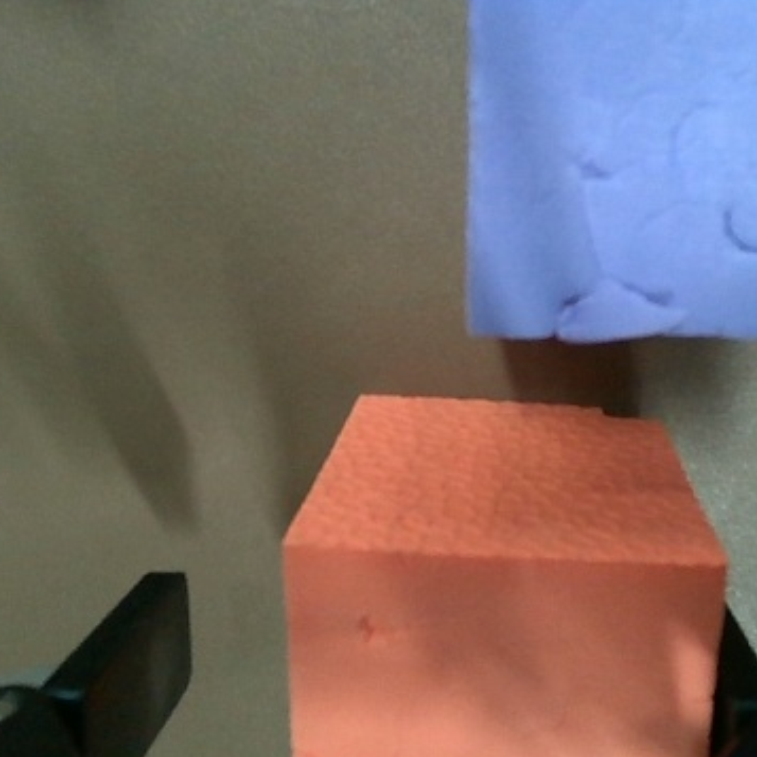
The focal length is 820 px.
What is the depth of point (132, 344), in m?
0.16
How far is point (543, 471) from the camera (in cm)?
13.4
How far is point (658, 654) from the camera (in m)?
0.11
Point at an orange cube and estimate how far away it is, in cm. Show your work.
Pixel: (503, 611)
Edge pixels: (287, 604), (724, 604)
Size in the image = 724 - 287 = 437 px
True size ≈ 5.8 cm
Depth = focal length * true size / size in the image = 820 * 5.8 / 437 = 10.9 cm
